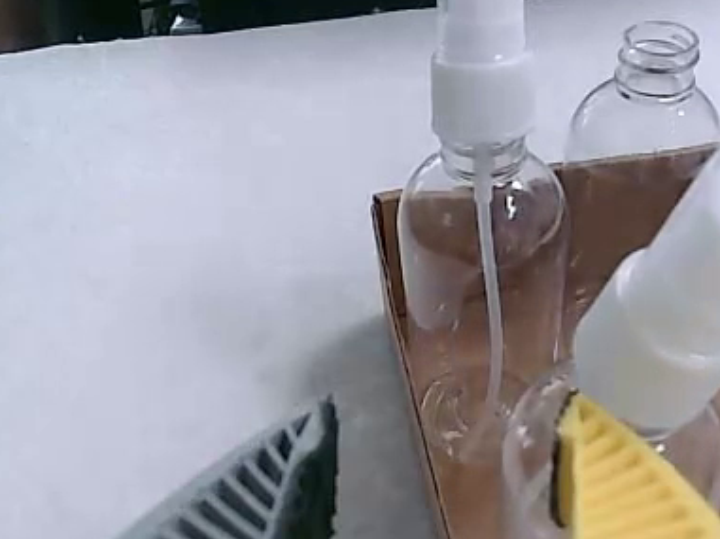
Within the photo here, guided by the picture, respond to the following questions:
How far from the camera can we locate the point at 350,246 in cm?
34.5

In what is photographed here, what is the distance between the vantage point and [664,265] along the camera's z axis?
0.402 ft

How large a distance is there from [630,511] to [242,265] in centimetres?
25.1

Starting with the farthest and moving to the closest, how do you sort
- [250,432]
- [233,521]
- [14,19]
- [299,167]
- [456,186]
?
[14,19], [299,167], [250,432], [456,186], [233,521]

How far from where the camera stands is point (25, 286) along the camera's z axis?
0.344 m

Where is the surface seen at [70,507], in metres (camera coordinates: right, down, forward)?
(-0.088, 0.073, 0.270)

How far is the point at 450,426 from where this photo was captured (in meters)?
0.263

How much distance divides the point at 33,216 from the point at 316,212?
124mm

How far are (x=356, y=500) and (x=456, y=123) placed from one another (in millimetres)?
127

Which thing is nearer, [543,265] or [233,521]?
[233,521]

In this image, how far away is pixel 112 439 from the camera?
28.6 centimetres

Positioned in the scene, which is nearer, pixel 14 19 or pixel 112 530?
pixel 112 530

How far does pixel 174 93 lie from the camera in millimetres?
443

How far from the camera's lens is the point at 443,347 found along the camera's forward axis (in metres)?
0.236

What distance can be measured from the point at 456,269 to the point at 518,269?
1.6 centimetres

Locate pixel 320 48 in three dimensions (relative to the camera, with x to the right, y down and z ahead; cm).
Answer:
(-2.2, -12.1, 46.4)

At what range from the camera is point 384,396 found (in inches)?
11.32

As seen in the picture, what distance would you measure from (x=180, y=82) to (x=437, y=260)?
0.916 feet

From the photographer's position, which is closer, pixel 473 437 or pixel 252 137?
pixel 473 437

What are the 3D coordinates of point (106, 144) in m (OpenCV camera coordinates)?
(-0.121, -0.060, 0.414)

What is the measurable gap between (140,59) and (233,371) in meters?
0.239

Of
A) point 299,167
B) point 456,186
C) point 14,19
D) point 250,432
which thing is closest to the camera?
point 456,186

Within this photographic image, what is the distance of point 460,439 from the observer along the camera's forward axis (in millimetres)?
262
